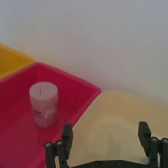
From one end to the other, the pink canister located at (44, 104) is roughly 9.3 cm.
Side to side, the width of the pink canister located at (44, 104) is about 4.6 cm.
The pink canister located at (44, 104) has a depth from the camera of 27.7 cm.
